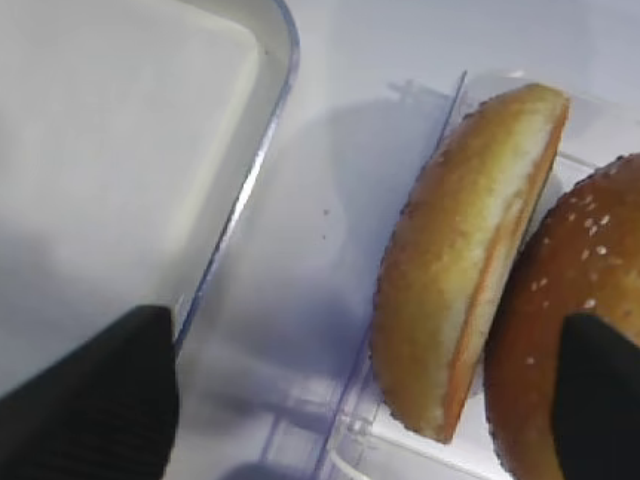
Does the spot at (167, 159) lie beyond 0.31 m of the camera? Nope.
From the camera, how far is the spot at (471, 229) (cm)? 14.6 cm.
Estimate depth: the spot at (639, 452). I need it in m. 0.089 m.
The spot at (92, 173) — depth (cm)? 24.5 cm.
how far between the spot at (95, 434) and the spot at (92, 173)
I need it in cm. 16.5 cm.
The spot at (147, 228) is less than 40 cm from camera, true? Yep.
